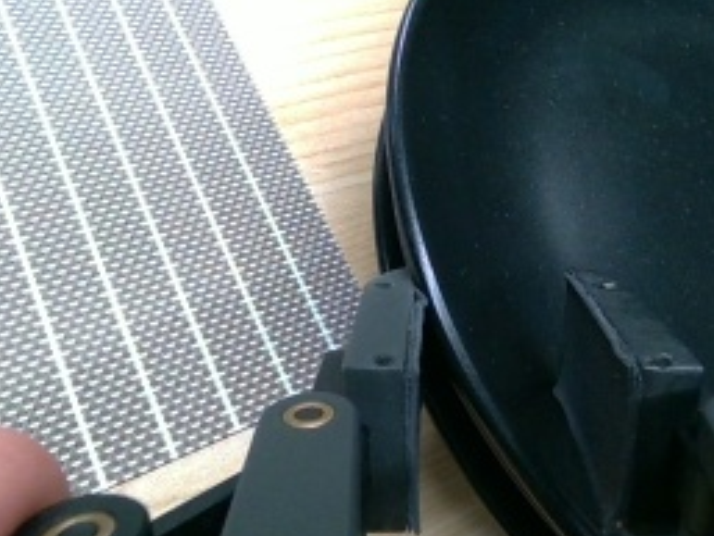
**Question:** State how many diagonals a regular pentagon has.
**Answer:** A regular pentagon has five diagonals.

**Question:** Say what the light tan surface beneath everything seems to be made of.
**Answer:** Wood, or a wood-look finish

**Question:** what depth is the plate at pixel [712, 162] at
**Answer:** The plate at pixel [712, 162] is at a depth of 17.0cm.

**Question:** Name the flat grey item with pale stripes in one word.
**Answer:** Placemat

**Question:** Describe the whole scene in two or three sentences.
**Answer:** A dark gripper reaches over the rim of a round, shiny black dish, which seems to be stacked on another one. To the left, a grey woven mat with pale stripes lies on a light wood-grained surface. A bit of what looks like a fingertip shows at the lower left edge.

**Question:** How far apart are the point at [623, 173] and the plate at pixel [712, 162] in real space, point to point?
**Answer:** The point at [623, 173] and the plate at pixel [712, 162] are 3.4cm apart.

